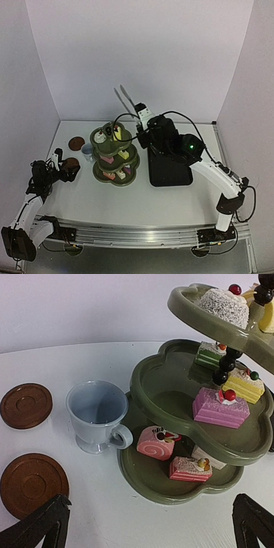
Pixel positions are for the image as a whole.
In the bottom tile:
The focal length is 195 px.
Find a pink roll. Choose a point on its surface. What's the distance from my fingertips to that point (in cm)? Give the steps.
Where the fingertips would meet: pixel (151, 508), depth ≈ 9.3 cm
Pink roll: pixel (154, 443), depth ≈ 30.0 cm
Forward = object depth - fingertip depth = 30.0 - 9.3 = 20.7 cm
Right of the fingertips ≈ 0.5 cm
Down from the fingertips ≈ 0.4 cm
Straight-line distance = √(forward² + right² + down²) = √(20.7² + 0.5² + 0.4²) = 20.7 cm
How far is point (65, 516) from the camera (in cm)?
8.8
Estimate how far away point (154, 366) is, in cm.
27.9
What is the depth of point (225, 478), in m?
0.327
